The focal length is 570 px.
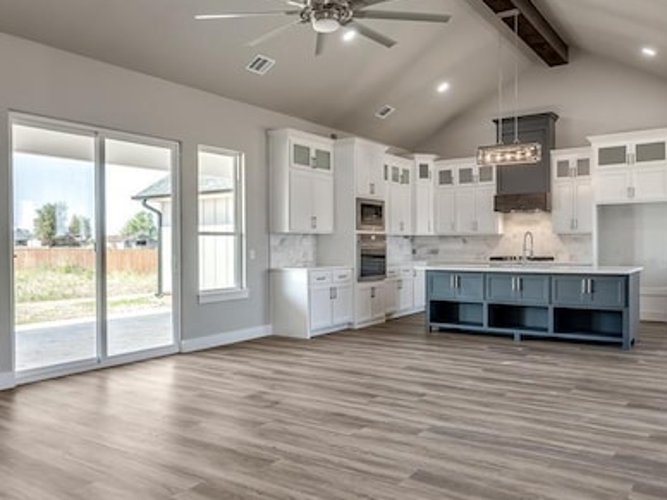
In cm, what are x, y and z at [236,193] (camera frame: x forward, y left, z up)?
(733, 124, 73)

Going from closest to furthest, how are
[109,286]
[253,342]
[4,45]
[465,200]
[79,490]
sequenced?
[79,490]
[4,45]
[109,286]
[253,342]
[465,200]

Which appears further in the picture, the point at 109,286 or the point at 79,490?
the point at 109,286

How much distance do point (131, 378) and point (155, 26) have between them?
329cm

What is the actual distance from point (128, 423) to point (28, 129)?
291cm

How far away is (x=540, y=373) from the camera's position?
5212 mm

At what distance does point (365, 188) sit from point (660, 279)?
4.70 m

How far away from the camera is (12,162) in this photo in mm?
5052

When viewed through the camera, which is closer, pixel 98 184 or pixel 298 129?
pixel 98 184

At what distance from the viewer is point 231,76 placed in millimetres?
6596

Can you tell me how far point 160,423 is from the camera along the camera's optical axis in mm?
3949

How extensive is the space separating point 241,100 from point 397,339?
11.8 ft

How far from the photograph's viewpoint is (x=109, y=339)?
19.1 ft

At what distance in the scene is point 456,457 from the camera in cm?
326

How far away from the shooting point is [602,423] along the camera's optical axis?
381cm

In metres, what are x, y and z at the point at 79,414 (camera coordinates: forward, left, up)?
(4.17, 1.82, -1.19)

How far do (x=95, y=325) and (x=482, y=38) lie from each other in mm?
6318

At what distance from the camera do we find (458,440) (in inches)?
139

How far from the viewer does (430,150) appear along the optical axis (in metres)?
10.7

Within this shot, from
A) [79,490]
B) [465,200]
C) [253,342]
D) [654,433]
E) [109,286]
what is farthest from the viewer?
[465,200]

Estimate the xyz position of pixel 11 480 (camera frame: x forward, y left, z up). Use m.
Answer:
(3.04, 1.68, -1.20)

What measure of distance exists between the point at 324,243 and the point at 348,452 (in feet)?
17.5
